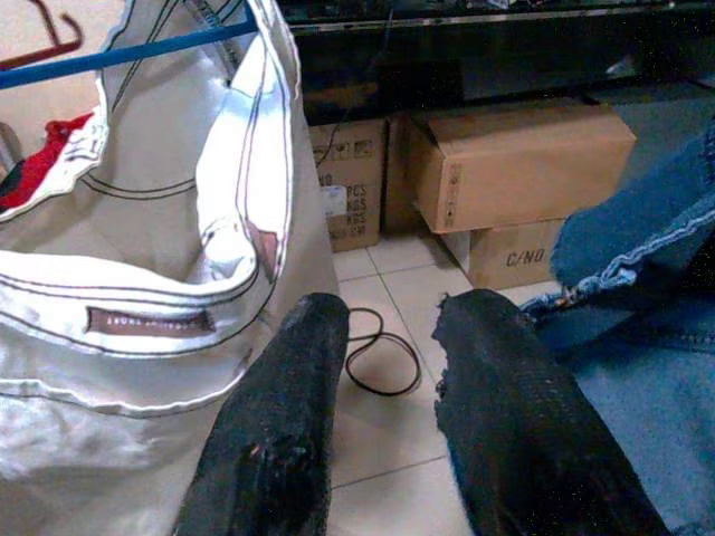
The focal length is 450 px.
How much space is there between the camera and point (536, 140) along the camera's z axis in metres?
0.95

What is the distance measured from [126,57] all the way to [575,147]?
35.76 inches

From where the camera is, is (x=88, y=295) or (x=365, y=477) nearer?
(x=88, y=295)

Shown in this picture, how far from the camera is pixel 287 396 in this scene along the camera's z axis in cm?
6.4

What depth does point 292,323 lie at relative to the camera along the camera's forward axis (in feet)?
0.27

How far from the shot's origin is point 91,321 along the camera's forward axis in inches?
8.62

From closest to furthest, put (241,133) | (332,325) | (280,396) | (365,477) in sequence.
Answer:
(280,396), (332,325), (241,133), (365,477)

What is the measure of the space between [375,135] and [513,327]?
1.11 metres

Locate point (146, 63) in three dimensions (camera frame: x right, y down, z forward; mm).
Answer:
(-142, -137, 306)

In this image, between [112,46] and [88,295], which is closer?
[88,295]

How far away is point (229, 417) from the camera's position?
6.3cm

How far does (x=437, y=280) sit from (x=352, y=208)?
0.30m

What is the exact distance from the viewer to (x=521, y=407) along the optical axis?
0.208 ft

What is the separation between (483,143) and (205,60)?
739 millimetres

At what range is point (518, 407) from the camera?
0.06 metres

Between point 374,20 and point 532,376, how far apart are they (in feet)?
2.55

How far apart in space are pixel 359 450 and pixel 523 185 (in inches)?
26.04

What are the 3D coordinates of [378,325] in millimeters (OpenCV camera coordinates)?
(56, 153, 1108)

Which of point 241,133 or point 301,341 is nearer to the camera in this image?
point 301,341

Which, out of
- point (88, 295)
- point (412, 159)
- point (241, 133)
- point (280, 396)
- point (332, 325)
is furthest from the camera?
point (412, 159)

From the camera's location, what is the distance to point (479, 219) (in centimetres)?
102.9

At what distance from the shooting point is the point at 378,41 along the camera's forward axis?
74.1 centimetres

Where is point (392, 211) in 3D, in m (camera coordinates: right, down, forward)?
(0.109, -0.151, 1.315)
